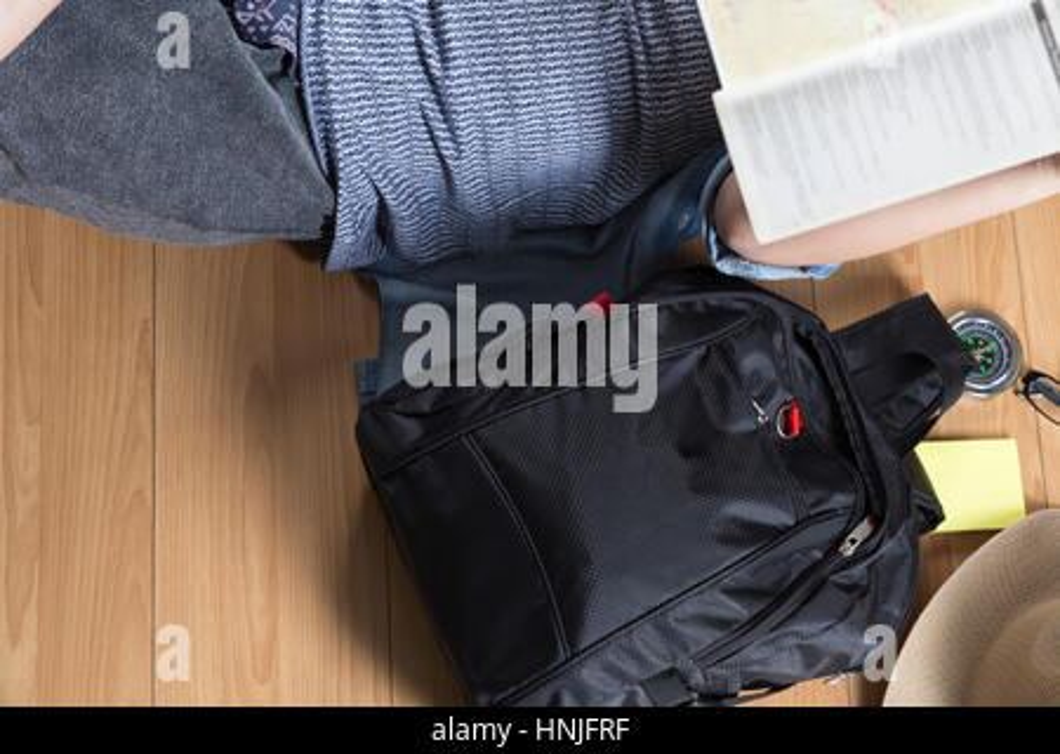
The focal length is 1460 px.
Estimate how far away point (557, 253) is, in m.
1.146
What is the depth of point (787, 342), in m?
1.037
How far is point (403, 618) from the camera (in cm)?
113.7
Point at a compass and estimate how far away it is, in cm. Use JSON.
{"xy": [988, 352], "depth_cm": 118.2}
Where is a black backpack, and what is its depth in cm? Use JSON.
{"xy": [674, 505], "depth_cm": 99.0}
